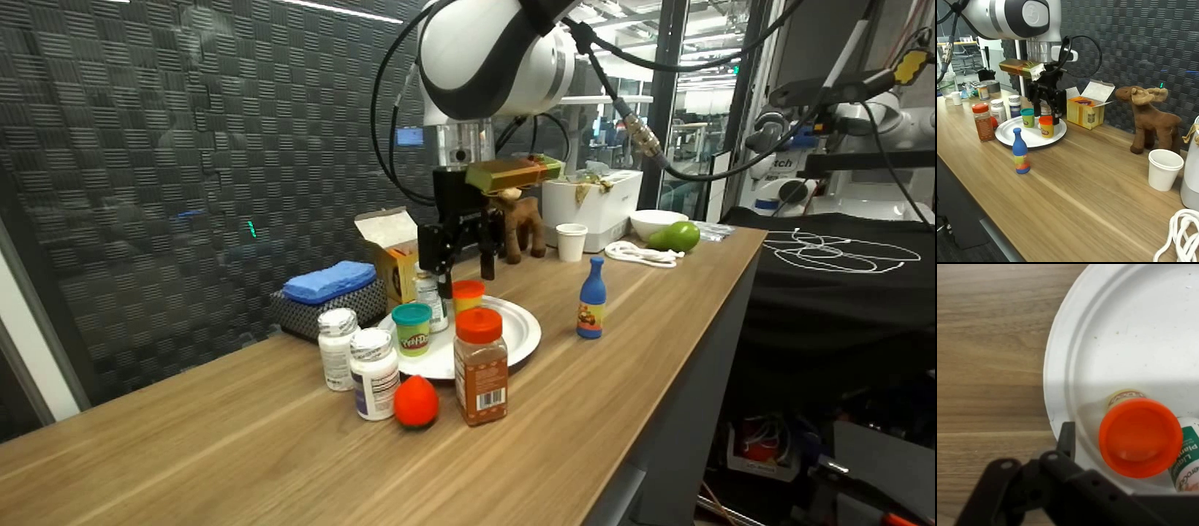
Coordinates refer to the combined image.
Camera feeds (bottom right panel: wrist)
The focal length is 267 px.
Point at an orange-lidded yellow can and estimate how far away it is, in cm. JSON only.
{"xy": [1139, 439], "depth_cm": 16.3}
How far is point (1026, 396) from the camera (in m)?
0.209
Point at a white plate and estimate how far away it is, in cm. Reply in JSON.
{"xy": [1195, 326], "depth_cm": 19.4}
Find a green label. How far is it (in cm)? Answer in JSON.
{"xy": [1194, 457], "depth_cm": 15.9}
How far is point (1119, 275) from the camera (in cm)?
16.8
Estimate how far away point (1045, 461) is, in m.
0.114
